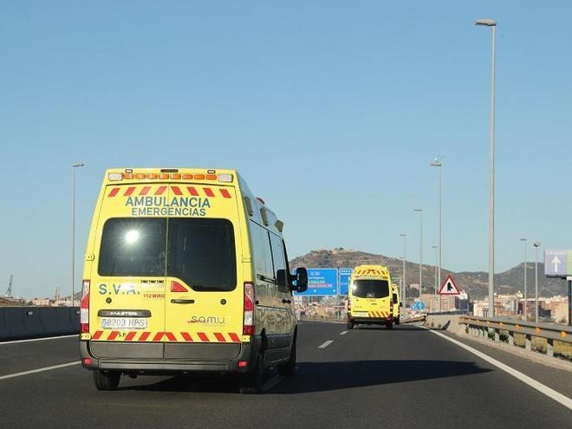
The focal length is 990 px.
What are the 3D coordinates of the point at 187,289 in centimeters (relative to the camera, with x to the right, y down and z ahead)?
(-112, 86, 1128)

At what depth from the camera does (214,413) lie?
10.1 m

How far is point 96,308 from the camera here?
11276mm

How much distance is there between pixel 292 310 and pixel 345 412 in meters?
4.91

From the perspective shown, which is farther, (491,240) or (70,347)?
(491,240)

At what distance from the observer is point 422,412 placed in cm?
1069

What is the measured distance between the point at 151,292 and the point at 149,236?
660mm

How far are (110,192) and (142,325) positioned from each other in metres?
1.61

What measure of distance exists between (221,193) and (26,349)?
10.2m

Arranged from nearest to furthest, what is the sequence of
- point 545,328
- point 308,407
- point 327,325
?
point 308,407 < point 545,328 < point 327,325

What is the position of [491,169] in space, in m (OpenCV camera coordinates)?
(6.74, -1.48, 32.68)

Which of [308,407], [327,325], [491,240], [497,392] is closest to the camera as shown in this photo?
[308,407]

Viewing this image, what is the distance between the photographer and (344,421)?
31.9 ft

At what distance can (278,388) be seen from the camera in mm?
12964

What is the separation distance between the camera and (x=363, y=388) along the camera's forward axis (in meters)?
13.1

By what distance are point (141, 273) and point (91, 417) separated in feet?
6.97

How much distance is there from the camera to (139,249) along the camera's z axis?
11392 mm

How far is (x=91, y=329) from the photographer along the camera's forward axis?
11275 mm

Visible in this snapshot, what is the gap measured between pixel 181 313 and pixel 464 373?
21.5ft

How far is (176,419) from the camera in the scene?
9.61 meters

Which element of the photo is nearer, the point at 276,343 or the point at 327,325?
the point at 276,343

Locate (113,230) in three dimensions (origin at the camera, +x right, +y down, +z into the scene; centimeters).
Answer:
(-200, 18, 1139)

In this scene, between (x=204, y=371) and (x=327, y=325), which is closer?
(x=204, y=371)
